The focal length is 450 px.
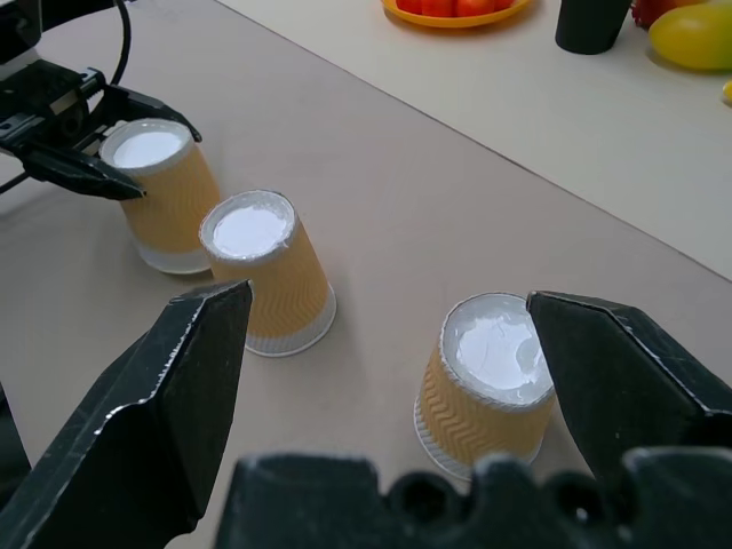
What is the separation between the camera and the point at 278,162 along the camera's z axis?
0.405 metres

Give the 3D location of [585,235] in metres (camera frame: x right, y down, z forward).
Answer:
(0.160, -0.027, 0.323)

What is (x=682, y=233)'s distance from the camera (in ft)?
1.036

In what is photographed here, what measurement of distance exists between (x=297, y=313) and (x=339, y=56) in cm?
38.4

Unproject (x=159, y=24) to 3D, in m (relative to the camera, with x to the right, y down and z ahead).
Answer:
(-0.288, -0.353, 0.637)

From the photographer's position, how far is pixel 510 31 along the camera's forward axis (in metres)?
0.522

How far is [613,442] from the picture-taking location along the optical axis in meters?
0.073

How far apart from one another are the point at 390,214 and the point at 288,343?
13.6 centimetres

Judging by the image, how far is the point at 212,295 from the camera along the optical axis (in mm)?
79

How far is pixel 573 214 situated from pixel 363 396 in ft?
0.683

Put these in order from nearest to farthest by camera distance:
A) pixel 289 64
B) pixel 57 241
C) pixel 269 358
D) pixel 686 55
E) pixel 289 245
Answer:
pixel 289 245 → pixel 269 358 → pixel 57 241 → pixel 686 55 → pixel 289 64

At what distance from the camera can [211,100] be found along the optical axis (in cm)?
49.2

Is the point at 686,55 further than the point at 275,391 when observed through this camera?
Yes

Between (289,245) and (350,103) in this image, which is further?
(350,103)

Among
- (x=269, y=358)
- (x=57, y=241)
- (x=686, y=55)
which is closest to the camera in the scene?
(x=269, y=358)

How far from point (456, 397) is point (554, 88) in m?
0.376

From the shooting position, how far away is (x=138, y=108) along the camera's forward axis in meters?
0.324

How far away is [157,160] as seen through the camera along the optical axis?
0.889 feet

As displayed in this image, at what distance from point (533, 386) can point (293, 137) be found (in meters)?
0.334

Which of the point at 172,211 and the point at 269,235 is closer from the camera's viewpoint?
the point at 269,235

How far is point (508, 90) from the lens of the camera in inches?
17.56

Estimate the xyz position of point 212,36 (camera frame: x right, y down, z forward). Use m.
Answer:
(-0.200, -0.316, 0.598)

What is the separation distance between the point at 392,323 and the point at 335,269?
0.061 m
